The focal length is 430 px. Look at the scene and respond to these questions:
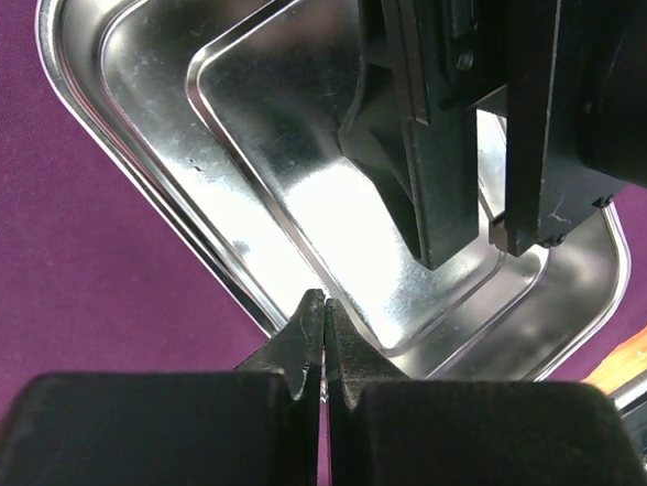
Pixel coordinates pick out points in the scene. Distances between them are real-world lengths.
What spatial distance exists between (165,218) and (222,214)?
2.3 centimetres

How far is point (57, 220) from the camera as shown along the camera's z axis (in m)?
0.16

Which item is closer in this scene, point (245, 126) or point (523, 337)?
point (245, 126)

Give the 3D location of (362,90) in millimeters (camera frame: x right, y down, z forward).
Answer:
(12, -48, 135)

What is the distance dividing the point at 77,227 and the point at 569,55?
167mm

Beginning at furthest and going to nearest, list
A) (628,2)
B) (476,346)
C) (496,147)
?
(476,346) > (496,147) > (628,2)

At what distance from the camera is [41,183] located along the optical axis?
0.515 feet

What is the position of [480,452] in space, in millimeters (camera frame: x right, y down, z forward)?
(11, 15, 31)

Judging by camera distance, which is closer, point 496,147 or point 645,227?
point 496,147

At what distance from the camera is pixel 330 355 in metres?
0.09

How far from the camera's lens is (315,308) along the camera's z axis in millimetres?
126

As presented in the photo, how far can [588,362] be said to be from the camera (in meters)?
0.26

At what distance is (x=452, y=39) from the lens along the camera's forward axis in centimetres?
8.4

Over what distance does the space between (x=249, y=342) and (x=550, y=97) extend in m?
0.16

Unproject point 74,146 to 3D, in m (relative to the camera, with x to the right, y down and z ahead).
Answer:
(-0.092, -0.036, 0.158)

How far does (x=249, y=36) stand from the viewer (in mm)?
169

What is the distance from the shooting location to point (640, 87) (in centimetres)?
7.6

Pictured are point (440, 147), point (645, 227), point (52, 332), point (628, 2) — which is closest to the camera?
point (628, 2)

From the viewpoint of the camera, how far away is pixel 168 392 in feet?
0.11

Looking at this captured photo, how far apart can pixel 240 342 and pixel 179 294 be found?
36mm

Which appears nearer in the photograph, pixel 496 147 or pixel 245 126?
pixel 245 126

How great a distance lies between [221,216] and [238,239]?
1.2 cm
